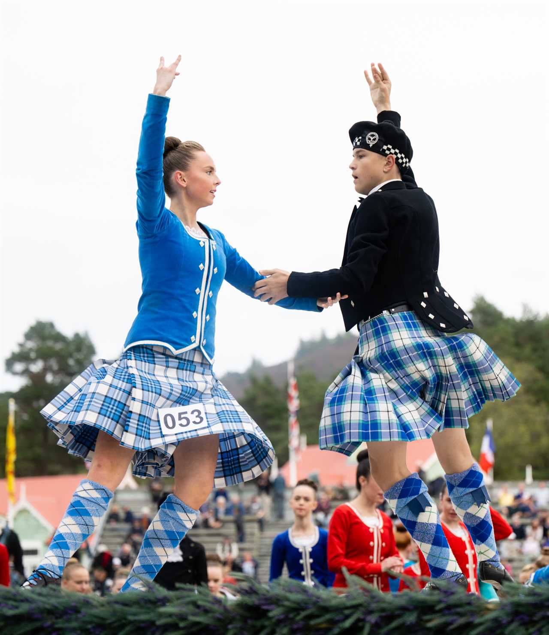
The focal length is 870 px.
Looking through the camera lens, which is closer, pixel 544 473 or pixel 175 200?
pixel 175 200

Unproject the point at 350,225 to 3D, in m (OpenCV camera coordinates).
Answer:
(0.37, -0.45, 4.28)

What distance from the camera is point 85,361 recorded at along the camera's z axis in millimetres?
67750

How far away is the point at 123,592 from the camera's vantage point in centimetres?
258

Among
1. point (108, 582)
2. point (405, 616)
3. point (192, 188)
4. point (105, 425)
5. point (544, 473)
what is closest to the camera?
point (405, 616)

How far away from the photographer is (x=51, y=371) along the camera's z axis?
6694cm

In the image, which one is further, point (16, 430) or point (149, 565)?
point (16, 430)

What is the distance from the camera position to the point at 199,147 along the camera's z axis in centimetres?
449

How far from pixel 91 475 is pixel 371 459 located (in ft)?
3.98

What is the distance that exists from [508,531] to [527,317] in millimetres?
71255

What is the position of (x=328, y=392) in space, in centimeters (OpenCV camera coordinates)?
(24, 33, 385)

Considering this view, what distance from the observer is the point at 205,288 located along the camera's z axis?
4246 mm

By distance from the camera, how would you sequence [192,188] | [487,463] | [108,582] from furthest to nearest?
[487,463], [108,582], [192,188]

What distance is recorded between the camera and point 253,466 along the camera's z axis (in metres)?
4.34

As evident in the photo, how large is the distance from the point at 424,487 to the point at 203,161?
76.8 inches

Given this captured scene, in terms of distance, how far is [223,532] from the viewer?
2981 centimetres

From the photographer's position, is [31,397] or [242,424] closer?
[242,424]

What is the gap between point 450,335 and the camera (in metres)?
4.09

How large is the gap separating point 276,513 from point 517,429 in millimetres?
32017

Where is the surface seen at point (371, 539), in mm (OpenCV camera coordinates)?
(634, 1451, 5684)

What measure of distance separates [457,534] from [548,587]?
126 inches

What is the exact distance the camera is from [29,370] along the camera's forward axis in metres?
67.0

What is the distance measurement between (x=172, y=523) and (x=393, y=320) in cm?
134
